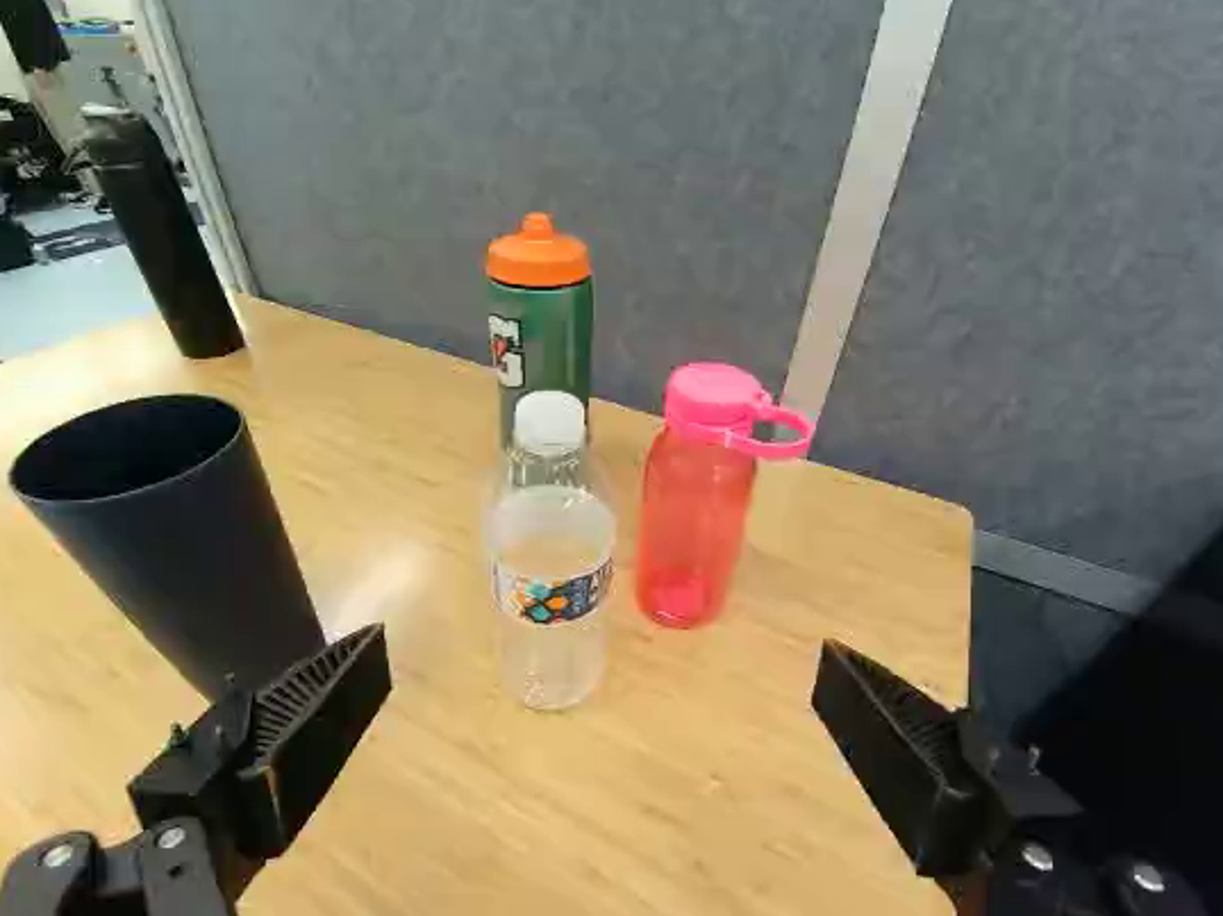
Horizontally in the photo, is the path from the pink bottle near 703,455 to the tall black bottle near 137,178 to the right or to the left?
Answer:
left
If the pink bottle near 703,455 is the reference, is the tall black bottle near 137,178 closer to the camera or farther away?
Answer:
farther
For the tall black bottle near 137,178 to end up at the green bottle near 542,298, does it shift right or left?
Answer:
right
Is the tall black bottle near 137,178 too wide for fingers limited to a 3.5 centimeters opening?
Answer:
yes
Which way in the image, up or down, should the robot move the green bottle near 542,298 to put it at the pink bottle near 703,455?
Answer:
down
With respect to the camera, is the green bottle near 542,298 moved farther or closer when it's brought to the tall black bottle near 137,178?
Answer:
farther
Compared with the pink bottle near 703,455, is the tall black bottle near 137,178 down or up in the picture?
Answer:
up
